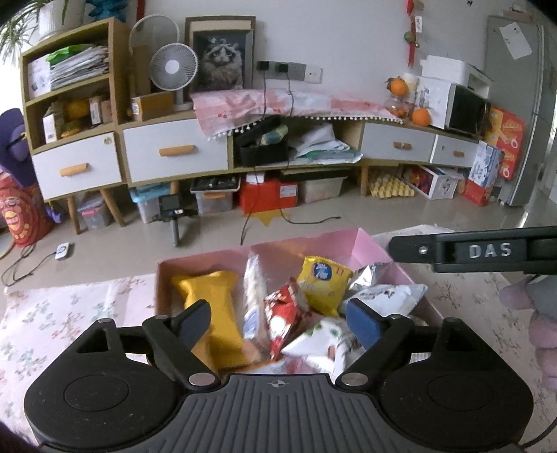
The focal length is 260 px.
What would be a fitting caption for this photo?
A black gripper reaches over an open box of snack packets in a cluttered room.

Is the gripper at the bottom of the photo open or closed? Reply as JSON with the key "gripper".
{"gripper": "open"}

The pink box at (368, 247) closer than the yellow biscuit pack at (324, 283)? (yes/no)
No

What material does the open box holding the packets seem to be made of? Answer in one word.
Cardboard

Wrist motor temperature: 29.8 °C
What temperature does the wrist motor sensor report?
The wrist motor sensor reports 29.8 °C.

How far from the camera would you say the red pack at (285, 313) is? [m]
The red pack at (285, 313) sits 0.19 meters from the camera.

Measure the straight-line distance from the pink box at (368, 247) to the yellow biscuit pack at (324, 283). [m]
The Euclidean distance from the pink box at (368, 247) to the yellow biscuit pack at (324, 283) measures 0.09 meters.

